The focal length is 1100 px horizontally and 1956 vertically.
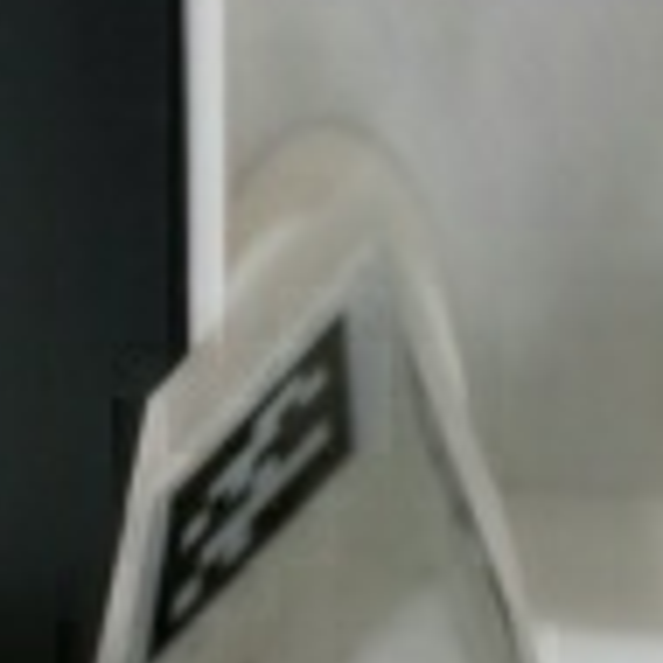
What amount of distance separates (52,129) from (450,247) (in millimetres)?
56

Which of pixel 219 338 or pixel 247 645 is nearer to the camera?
pixel 247 645

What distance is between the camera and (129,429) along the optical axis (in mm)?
160

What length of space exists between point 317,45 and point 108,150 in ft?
0.099

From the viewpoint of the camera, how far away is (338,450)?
0.088 metres

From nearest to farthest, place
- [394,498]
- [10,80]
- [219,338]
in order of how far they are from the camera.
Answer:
[394,498] < [219,338] < [10,80]

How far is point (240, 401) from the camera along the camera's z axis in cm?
11.0

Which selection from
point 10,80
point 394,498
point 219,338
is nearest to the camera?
point 394,498

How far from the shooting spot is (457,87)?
0.150 meters

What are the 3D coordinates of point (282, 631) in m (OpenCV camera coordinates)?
(-0.003, 0.012, 0.076)

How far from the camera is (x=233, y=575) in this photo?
87mm

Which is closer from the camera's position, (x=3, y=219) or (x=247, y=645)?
(x=247, y=645)

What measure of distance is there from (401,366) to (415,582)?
25 mm

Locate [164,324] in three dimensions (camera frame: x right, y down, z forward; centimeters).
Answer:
(-2.4, -0.1, 15.7)

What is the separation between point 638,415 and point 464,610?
0.313ft

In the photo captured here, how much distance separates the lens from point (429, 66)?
14.9 centimetres

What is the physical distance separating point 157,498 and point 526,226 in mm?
64

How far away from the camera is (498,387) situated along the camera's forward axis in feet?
0.516

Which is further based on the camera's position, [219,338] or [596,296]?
[596,296]

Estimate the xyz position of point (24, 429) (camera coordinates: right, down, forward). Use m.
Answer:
(-0.045, 0.008, 0.159)

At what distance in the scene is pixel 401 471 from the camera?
7.9 cm

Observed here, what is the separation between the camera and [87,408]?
0.521ft
